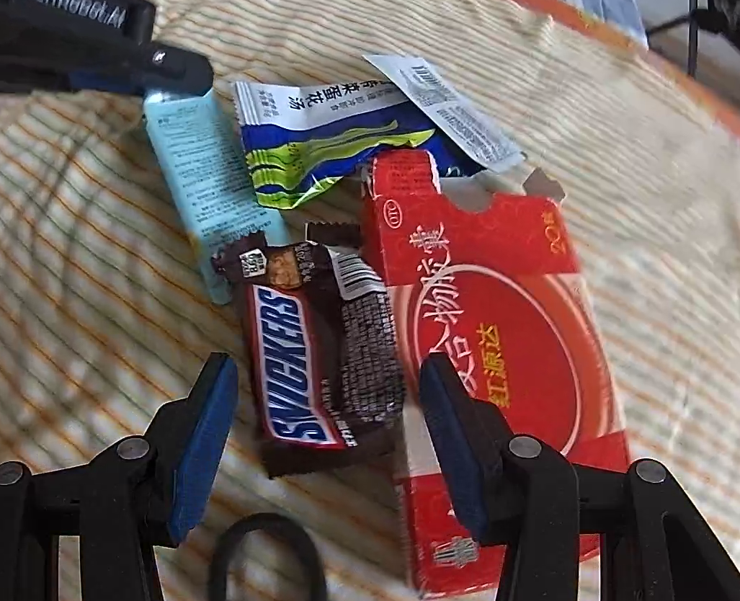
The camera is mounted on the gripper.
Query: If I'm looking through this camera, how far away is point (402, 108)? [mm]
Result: 172
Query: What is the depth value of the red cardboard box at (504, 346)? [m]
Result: 0.135
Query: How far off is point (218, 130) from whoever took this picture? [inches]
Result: 6.6
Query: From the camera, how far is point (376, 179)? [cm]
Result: 15.1
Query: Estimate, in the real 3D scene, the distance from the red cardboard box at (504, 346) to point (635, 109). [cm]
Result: 22.7
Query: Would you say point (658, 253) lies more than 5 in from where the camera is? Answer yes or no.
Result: yes
